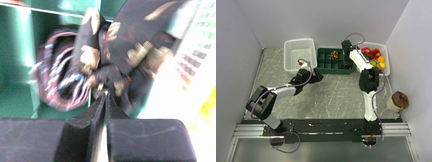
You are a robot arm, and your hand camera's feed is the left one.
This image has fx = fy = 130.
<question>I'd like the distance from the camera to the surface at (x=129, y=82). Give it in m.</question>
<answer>The surface at (x=129, y=82) sits about 0.144 m away.</answer>
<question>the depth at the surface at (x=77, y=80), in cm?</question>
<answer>That's 12.8 cm.</answer>
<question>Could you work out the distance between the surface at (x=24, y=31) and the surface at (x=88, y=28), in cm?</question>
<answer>I get 11.5 cm.</answer>
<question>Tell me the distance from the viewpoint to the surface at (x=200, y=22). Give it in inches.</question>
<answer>I'd estimate 6.5 in.</answer>
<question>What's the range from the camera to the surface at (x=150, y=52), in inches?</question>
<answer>Maybe 4.6 in.</answer>
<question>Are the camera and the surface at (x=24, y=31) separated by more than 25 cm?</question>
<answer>no</answer>
